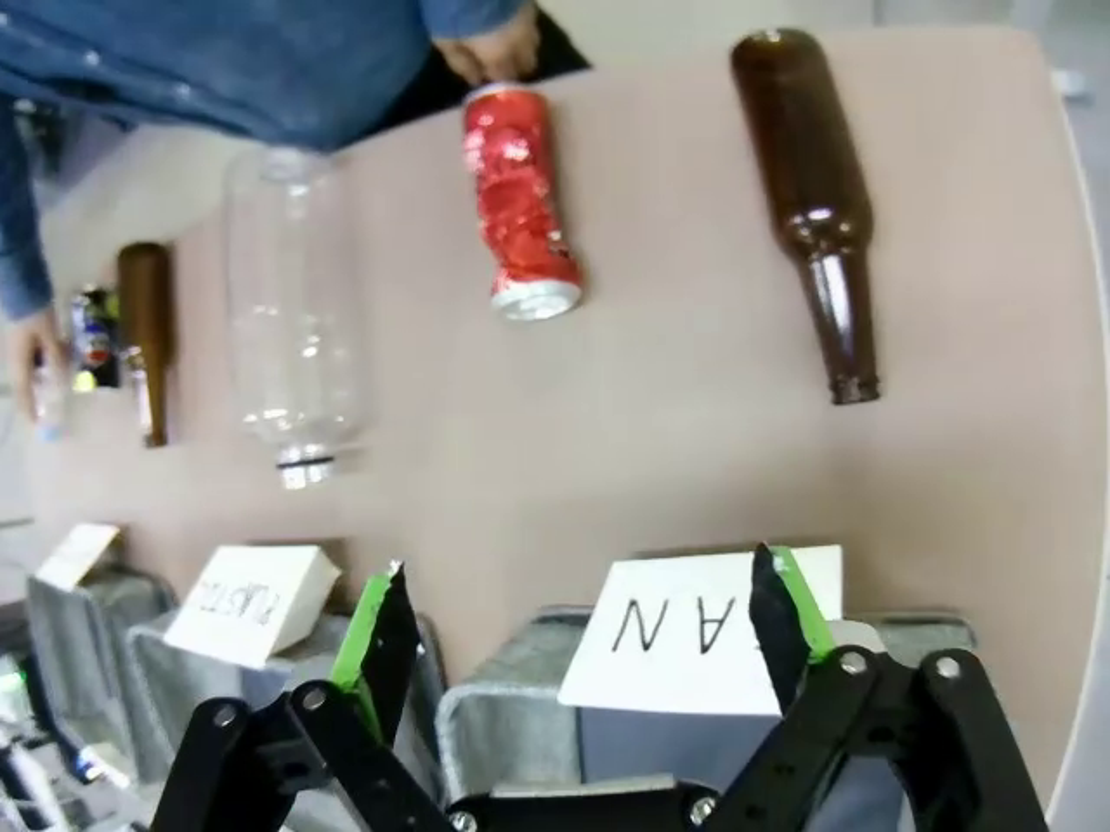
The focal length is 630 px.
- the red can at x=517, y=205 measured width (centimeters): 4.3
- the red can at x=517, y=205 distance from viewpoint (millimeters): 330
